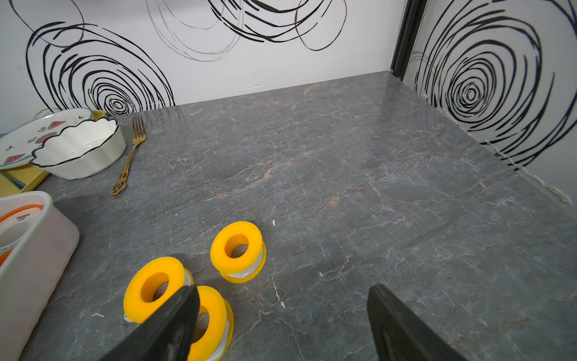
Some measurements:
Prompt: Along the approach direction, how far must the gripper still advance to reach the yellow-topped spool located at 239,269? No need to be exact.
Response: 3 in

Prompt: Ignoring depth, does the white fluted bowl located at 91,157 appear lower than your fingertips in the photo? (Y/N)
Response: N

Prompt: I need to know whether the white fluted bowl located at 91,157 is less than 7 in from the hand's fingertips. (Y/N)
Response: N

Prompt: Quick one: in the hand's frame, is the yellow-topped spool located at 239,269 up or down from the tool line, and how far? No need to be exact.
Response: down 3 in

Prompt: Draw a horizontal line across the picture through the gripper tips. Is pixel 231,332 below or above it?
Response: below

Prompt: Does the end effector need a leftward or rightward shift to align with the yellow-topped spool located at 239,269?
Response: left

